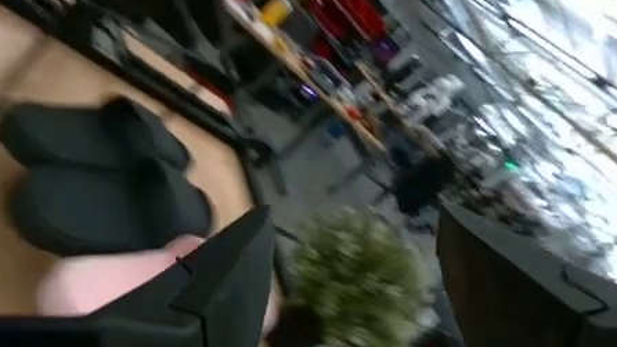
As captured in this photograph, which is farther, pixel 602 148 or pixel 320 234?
pixel 602 148

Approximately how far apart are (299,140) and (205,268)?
3.462m

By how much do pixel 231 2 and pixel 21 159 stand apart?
212.1cm

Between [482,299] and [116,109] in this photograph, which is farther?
[116,109]

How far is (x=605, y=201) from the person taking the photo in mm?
4511

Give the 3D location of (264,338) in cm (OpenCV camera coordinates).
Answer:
(-5.6, 21.2, 58.9)

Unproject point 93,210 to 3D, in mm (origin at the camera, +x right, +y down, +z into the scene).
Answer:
(-192, 33, 401)

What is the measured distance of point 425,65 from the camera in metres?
4.883

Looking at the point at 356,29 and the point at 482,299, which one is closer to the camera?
the point at 482,299

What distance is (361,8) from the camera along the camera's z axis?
15.796ft

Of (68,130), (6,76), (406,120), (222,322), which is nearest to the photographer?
(222,322)

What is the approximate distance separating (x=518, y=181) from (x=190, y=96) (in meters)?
4.693

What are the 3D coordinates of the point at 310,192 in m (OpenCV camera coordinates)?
(0.017, 0.158, 3.773)

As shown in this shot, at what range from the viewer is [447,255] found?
9.8 centimetres

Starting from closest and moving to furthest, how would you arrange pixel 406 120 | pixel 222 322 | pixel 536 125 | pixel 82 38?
pixel 222 322, pixel 82 38, pixel 406 120, pixel 536 125

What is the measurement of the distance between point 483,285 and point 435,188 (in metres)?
4.296

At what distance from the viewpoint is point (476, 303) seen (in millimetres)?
86

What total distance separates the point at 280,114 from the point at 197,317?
3.618 meters

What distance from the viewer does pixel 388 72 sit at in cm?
485.8

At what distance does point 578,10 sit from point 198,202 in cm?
478.9

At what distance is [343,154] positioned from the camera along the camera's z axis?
16.417ft

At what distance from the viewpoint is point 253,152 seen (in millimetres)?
924

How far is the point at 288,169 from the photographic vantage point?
3724 millimetres
